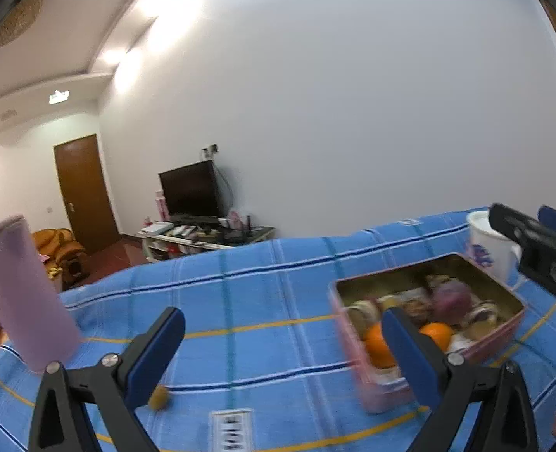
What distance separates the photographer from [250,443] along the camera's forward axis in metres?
0.13

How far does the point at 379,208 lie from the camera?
1.23 meters

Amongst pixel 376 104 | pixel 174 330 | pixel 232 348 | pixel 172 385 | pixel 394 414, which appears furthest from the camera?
pixel 376 104

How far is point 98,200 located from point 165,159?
241.4cm

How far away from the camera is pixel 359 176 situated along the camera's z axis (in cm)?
123.6

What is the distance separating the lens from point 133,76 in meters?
2.13

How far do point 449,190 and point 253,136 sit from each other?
49.23 inches

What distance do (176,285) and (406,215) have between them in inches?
47.09

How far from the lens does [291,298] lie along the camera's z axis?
30.0 centimetres

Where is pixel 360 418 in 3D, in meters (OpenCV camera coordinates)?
(0.069, 0.159, 0.139)

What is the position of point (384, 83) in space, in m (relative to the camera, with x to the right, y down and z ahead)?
(0.541, -0.746, 0.970)

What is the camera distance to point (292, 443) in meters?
0.13

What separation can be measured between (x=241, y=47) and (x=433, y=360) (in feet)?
6.06

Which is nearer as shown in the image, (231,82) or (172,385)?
(172,385)

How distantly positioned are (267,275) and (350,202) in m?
1.11

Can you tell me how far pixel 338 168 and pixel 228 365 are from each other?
123.6cm

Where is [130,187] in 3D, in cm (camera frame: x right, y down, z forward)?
(-212.6, -58.2, 293.0)

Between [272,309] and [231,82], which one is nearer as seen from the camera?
[272,309]

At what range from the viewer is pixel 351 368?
19.3cm

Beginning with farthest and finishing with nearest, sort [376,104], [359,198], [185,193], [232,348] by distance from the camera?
1. [185,193]
2. [359,198]
3. [376,104]
4. [232,348]

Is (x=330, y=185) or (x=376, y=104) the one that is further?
(x=330, y=185)

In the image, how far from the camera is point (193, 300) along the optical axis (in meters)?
0.30

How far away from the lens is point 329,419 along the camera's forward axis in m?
0.14
